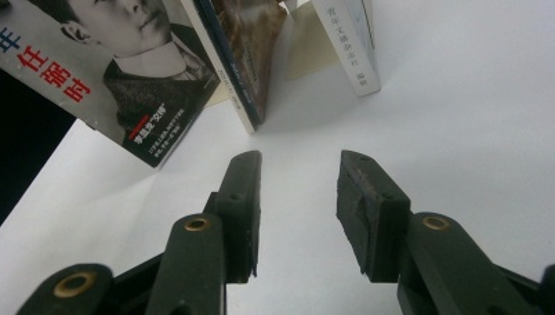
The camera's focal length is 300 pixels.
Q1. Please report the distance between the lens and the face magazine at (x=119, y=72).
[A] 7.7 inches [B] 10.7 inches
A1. B

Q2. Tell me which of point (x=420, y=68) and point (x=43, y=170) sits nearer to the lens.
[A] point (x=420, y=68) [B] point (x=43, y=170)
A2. A

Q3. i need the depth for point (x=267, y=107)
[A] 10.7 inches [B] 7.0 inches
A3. A

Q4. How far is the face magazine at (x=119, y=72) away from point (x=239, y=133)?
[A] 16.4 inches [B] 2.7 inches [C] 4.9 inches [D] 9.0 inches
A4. C

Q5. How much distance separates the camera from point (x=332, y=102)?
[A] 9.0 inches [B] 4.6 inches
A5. A

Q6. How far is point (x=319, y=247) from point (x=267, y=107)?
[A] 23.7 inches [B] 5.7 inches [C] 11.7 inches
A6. B

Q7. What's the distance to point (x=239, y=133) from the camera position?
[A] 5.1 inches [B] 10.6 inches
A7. B

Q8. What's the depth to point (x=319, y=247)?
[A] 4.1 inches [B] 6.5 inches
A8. B

